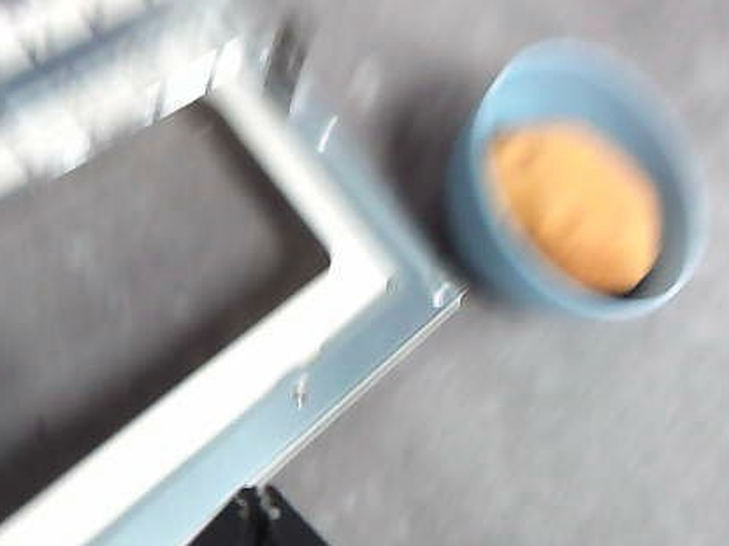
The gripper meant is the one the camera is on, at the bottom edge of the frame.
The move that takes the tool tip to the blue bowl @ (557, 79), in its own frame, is 0.138 metres to the right, 0.059 metres up and 0.286 metres forward.
